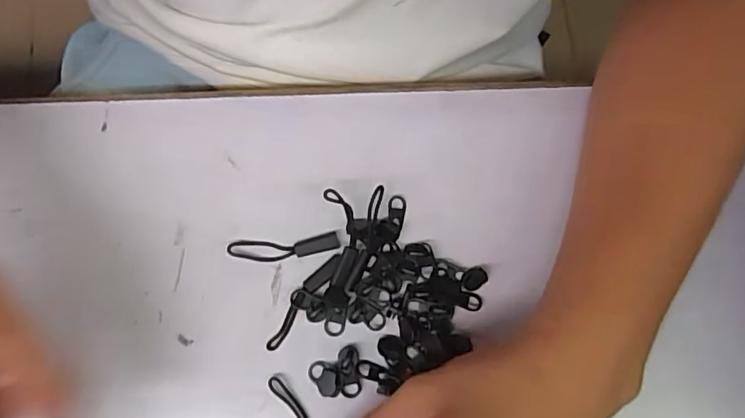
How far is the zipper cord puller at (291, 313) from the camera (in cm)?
27.6
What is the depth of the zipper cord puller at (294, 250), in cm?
28.2
